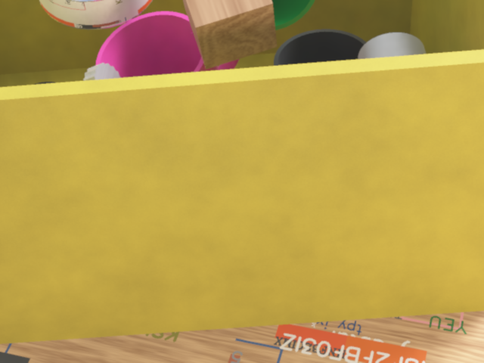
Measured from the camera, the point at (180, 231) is 54 cm away.
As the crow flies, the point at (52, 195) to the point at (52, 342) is 15 cm.
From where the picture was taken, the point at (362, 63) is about 46 cm away.
